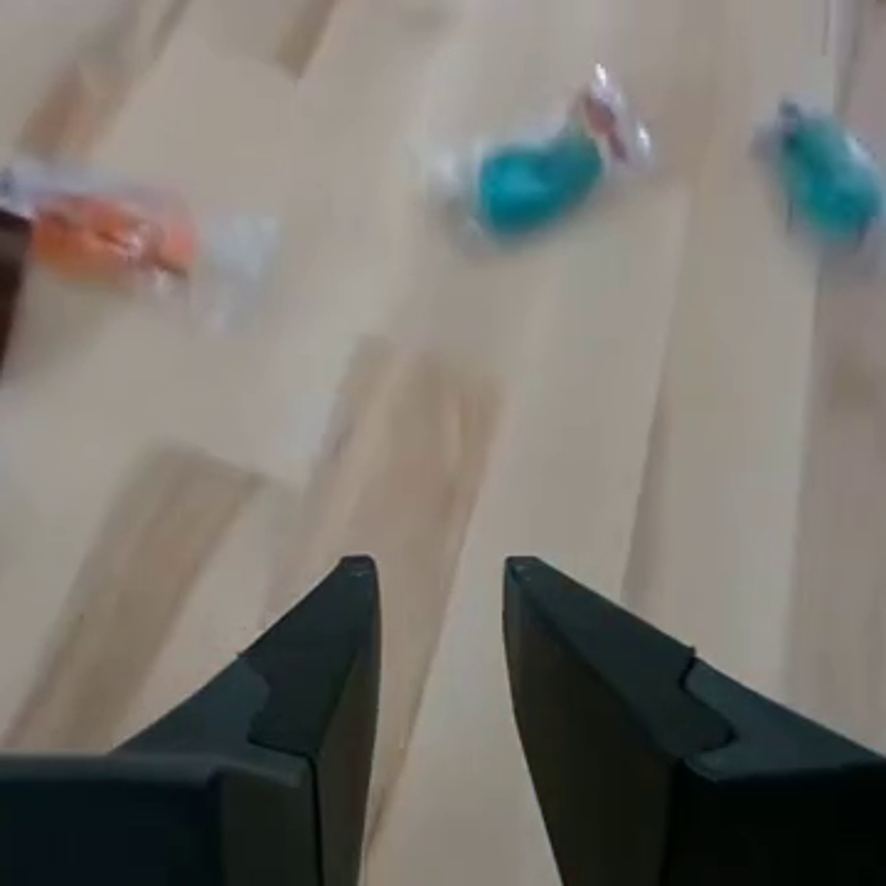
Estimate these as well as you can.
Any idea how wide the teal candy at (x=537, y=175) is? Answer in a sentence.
To grasp the teal candy at (x=537, y=175), the gripper must open about 2.4 centimetres.
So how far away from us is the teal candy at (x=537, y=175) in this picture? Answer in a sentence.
The camera is separated from the teal candy at (x=537, y=175) by 23.9 centimetres.
